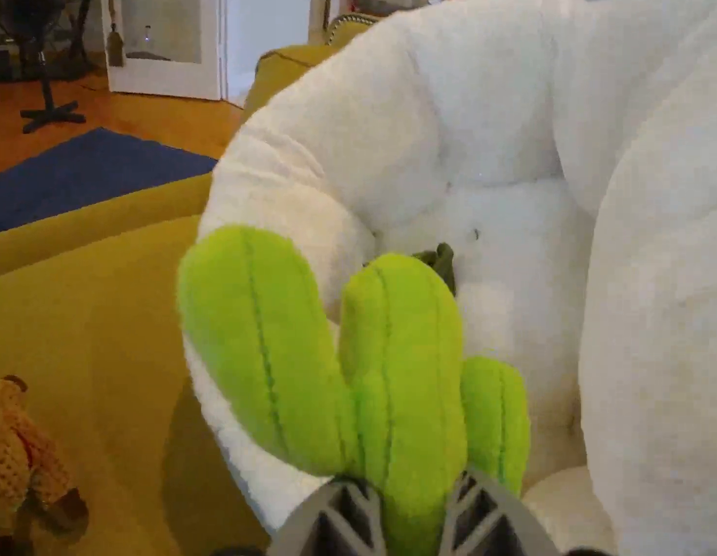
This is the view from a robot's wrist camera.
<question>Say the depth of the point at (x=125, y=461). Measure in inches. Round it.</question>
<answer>15 in.</answer>
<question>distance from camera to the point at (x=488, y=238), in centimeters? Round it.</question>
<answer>44 cm.</answer>
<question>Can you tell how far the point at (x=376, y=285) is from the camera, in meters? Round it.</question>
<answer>0.11 m.</answer>
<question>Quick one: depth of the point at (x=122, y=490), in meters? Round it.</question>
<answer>0.35 m.</answer>
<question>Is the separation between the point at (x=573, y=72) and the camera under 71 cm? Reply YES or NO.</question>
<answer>YES.</answer>
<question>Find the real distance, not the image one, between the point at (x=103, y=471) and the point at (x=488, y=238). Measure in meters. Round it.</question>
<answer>0.39 m.</answer>
